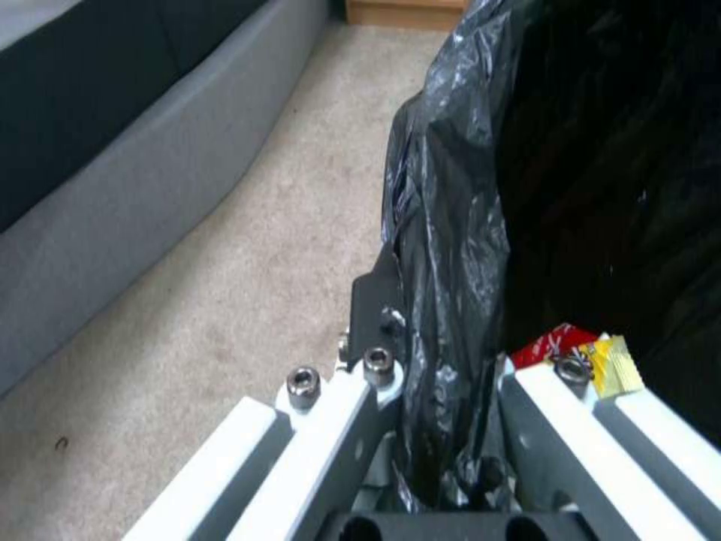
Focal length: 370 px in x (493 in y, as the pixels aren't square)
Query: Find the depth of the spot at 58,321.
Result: 54.2 centimetres
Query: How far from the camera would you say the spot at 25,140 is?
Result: 43.2 centimetres
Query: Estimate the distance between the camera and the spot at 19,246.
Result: 46.6 centimetres
